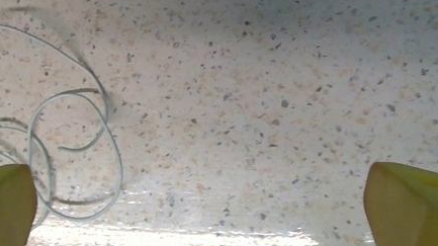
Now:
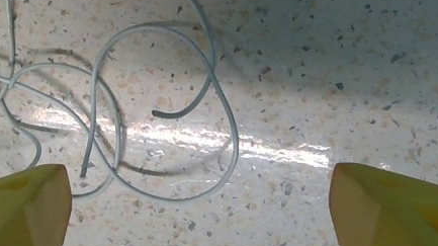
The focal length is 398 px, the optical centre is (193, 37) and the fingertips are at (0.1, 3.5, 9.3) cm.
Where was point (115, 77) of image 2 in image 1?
[45, 133]
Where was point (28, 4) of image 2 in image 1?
out of view
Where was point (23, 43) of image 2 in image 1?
out of view
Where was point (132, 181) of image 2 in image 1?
[61, 211]
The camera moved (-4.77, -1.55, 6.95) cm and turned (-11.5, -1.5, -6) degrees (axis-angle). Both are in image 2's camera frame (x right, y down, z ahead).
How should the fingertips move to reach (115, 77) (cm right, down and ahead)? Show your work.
Match in image 1: (45, 133)
Lens distortion: small
With the camera's turn undone = (45, 133) rotated by (11.5, 1.5, 6) degrees = (55, 36)
Shift in x = 55 - 115 = -60 px
Pixels from centre = 55 - 193 = -138 px
Depth = (focal length · move right - pixels from centre · move ahead) / shift = (398 · (-4.77) - (-138) · 6.95) / (-60) = (-1898.46 - (-959.1)) / (-60) = -939.36 / (-60) = 15.7 cm
Right of the camera = (x - centre x) · depth / focal length = (115 - 193) · 15.7 / 398 = -3.1 cm
Down from the camera = (y - centre y) · depth / focal length = (77 - 37) · 15.7 / 398 = 1.6 cm
Offset = (right, down, depth) - fingertips = (-3.1, 1.6, 15.7) - (0.1, 3.5, 9.3) = (-3.2, -1.9, 6.4) cm
Would the fingertips close on that exact spot? no
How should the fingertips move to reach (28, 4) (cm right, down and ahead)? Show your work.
Match in image 1: out of view, so can't triangulate
Depth by eye ≈ 15.3 cm
Right of the camera = (x - centre x) · depth / focal length = (28 - 193) · 15.3 / 398 = -6.3 cm
Down from the camera = (y - centre y) · depth / focal length = (4 - 37) · 15.3 / 398 = -1.3 cm
Offset = (right, down, depth) - fingertips = (-6.3, -1.3, 15.3) - (0.1, 3.5, 9.3) = (-6.4, -4.8, 6.0) cm
Would the fingertips close on that exact spot? no
